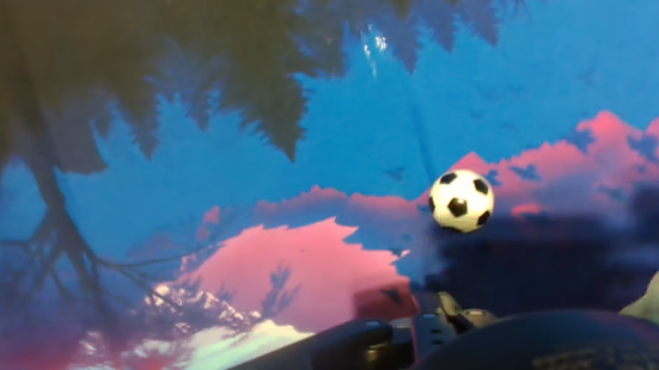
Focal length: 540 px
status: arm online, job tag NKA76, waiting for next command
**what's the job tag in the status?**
NKA76

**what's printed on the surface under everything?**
It shows a scenic landscape with dark trees, a blue sky or water area and pink mountain shapes.

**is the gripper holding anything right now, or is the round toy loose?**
The round toy is sitting loose on the surface, out of the gripper's grasp.

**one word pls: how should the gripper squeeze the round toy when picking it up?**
Gently

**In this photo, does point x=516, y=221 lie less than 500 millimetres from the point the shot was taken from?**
Yes

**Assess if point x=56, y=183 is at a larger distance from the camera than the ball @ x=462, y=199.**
Yes

